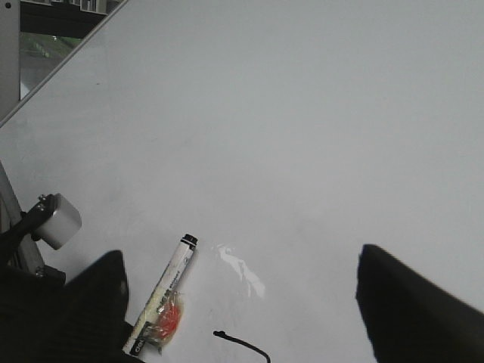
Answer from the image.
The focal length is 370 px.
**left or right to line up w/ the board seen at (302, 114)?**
right

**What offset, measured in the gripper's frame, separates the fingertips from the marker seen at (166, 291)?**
left 6.6 centimeters, then down 13.8 centimeters, then forward 16.9 centimeters

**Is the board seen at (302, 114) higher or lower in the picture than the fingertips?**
higher

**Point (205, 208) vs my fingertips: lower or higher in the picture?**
higher

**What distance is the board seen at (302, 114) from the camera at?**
about 38.4 centimeters

